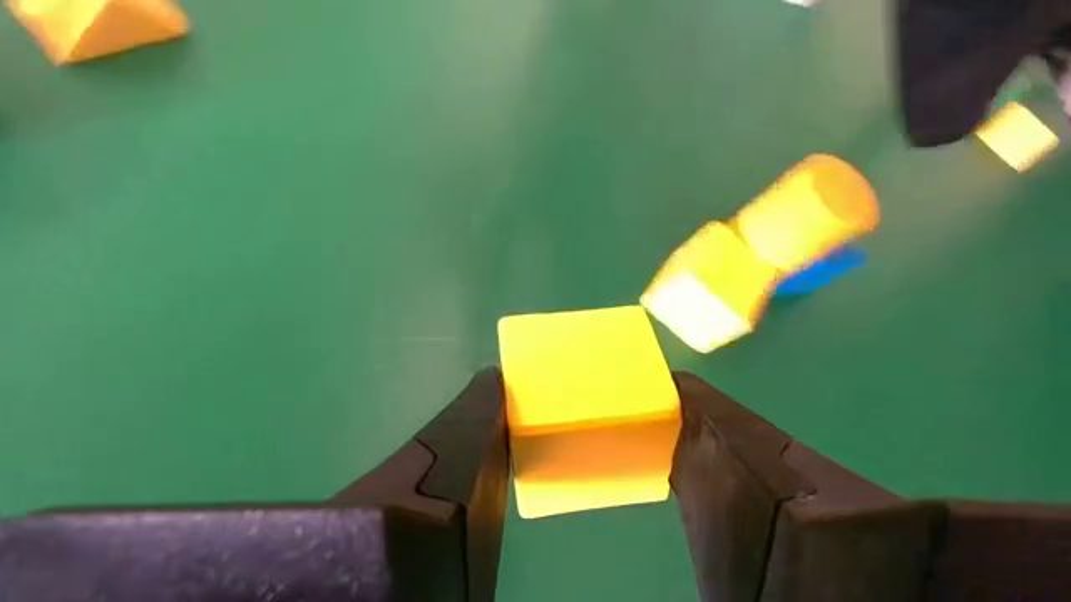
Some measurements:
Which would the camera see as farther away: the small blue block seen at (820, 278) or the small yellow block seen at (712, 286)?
My answer is the small blue block.
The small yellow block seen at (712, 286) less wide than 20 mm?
no
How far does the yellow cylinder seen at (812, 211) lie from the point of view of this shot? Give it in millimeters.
The depth is 171 mm.
